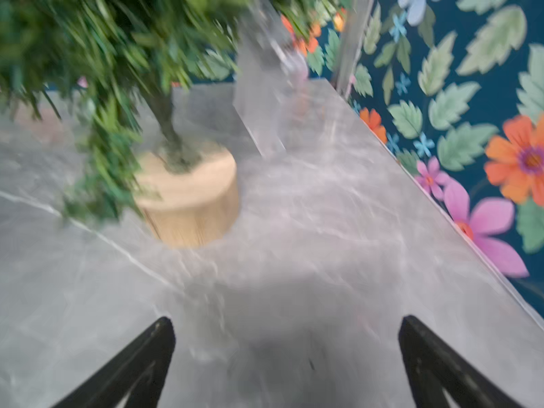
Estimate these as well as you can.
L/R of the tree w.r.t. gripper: left
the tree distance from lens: 3.7 inches
